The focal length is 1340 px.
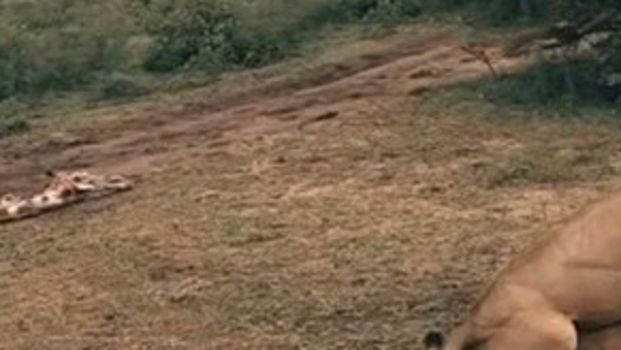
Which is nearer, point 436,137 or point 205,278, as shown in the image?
point 205,278

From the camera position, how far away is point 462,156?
901 centimetres

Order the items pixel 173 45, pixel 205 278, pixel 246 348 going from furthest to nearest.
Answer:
pixel 173 45
pixel 205 278
pixel 246 348

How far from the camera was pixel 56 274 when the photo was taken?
286 inches

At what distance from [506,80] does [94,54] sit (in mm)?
5774

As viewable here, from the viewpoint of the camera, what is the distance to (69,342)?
6.13 metres

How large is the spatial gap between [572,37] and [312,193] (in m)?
3.51

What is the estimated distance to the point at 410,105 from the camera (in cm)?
1108

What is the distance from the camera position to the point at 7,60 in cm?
1493

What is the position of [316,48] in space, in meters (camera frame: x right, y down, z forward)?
(0.08, -1.46, 15.39)

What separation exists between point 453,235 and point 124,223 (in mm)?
2211

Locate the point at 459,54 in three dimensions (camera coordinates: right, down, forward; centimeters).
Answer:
(152, -122, 1355)

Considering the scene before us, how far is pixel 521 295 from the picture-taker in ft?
15.9

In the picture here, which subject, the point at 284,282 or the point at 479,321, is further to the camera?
the point at 284,282

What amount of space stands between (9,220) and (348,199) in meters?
2.31

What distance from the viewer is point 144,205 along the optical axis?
861 cm

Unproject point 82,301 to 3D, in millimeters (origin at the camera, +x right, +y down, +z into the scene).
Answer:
(-1135, 632, 6697)

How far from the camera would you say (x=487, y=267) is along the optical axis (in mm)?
6478

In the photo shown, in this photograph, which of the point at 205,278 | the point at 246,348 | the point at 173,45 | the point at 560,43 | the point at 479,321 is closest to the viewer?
the point at 479,321

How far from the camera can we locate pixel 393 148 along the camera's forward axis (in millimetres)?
9472

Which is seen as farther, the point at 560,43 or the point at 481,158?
the point at 560,43

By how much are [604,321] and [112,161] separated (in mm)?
6147

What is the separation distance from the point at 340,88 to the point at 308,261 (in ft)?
19.1
